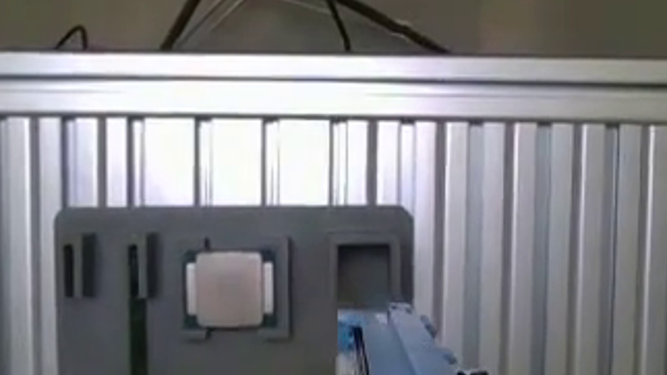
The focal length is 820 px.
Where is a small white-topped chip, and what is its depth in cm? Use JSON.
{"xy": [228, 289], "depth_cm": 46.0}
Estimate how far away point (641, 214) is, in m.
0.483
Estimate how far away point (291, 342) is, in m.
0.474
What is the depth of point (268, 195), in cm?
48.0
